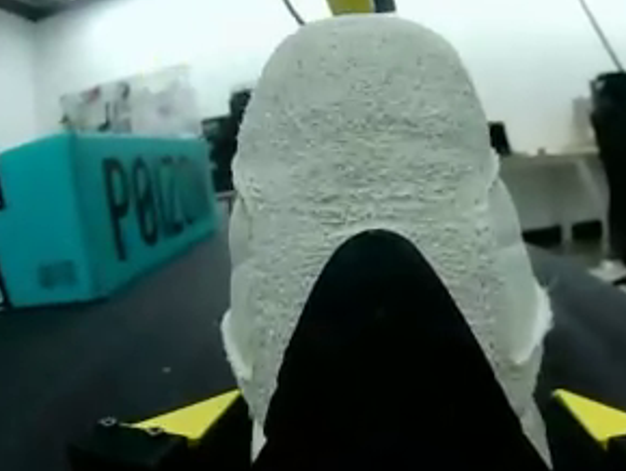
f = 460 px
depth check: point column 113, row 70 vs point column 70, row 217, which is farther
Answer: point column 113, row 70
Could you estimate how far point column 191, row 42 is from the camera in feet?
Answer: 10.2 ft
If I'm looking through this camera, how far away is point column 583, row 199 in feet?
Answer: 10.0 ft
